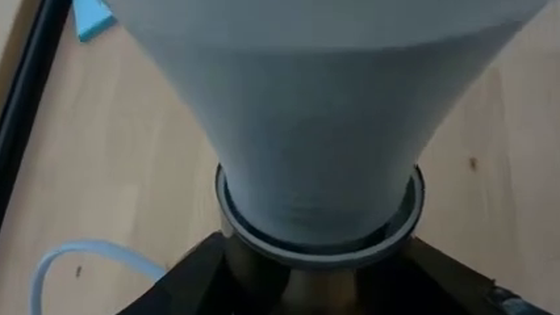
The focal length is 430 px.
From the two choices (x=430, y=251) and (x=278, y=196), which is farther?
(x=430, y=251)

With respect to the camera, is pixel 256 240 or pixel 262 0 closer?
pixel 262 0

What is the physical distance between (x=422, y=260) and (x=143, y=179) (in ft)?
0.729

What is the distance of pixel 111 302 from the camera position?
24.8cm

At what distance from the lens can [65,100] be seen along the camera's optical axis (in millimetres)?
337

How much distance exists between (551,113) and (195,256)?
18.3cm

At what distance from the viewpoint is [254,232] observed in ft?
0.239

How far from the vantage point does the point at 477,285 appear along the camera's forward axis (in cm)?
7.5

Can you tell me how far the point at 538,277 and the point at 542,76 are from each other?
0.095m

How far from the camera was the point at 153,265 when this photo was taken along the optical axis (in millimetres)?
241

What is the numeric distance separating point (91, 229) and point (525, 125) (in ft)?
0.843

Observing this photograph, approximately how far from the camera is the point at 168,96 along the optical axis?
0.293 m

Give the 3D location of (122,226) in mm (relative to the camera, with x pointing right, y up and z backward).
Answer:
(-100, -44, -266)

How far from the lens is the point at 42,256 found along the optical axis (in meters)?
0.282

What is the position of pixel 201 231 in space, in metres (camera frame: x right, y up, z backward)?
(-0.045, -0.043, -0.242)

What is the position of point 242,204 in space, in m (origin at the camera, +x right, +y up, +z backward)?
(-0.006, -0.008, -0.072)

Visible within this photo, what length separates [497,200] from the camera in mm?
191

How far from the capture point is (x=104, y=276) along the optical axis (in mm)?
257

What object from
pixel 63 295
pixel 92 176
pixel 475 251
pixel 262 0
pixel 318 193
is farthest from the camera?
pixel 92 176

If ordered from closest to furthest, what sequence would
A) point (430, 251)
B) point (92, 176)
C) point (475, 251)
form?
1. point (430, 251)
2. point (475, 251)
3. point (92, 176)

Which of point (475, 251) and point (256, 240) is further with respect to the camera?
point (475, 251)

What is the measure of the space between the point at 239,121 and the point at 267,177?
0.036 feet

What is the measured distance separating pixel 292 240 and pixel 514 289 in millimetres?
146
